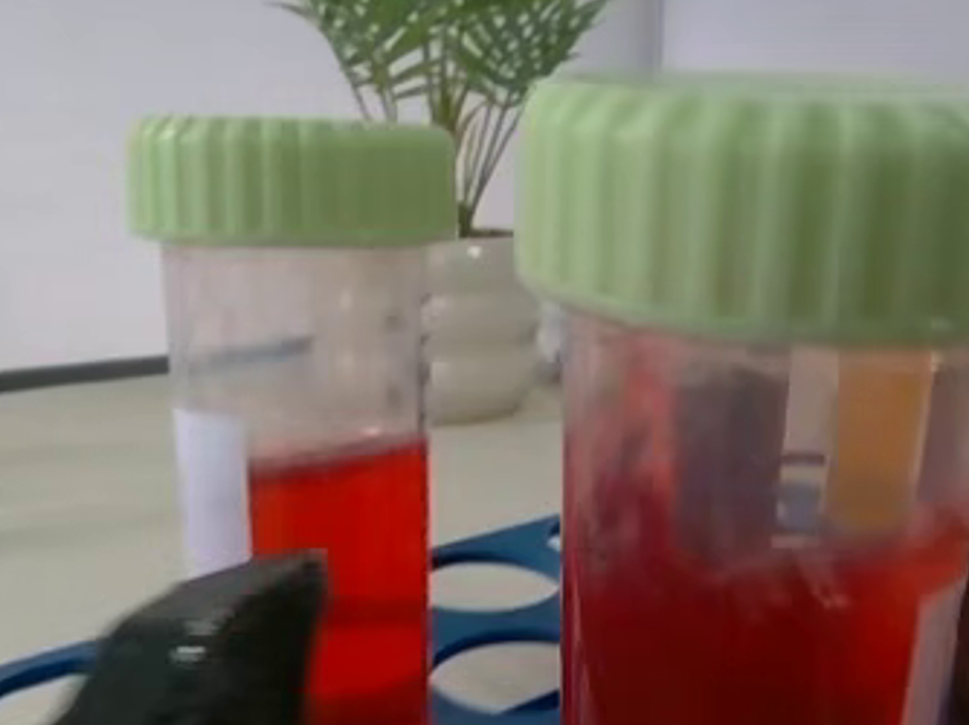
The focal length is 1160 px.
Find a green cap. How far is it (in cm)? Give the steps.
Position in the image: (755, 210)
Edge pixels: (806, 79), (806, 340)
Size in pixels = 340 - 79 = 261 px
Physical size ≈ 1.5 cm
Distance = focal length · physical size / size in pixels = 1160 · 1.5 / 261 = 6.7 cm
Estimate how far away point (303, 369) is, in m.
0.124
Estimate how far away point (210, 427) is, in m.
0.125
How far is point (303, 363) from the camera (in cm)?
12.4
